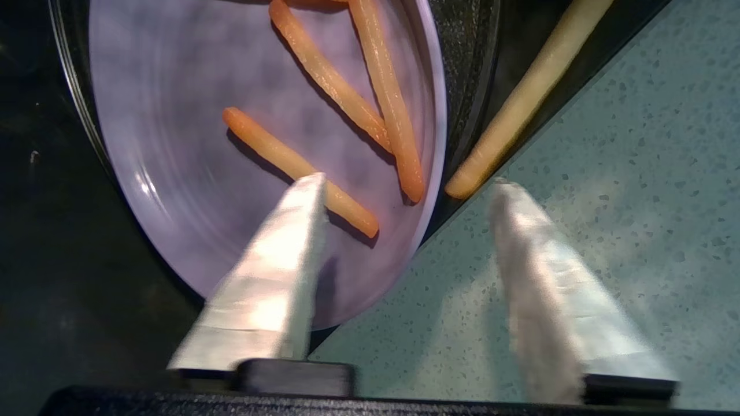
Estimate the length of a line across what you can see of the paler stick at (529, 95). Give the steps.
True size ~ 1.1 cm
Edge pixels: (515, 86), (541, 104)
Size in pixels = sqrt((541 - 515)**2 + (104 - 86)**2) = 32 px
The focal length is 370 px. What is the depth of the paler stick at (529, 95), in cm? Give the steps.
Depth = focal length * true size / size in pixels = 370 * 1.1 / 32 = 12.7 cm
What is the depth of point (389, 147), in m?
0.15
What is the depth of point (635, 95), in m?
0.16
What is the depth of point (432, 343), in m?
0.25
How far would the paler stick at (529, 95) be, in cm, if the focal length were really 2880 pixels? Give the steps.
Depth = focal length * true size / size in pixels = 2880 * 1.1 / 32 = 99.0 cm
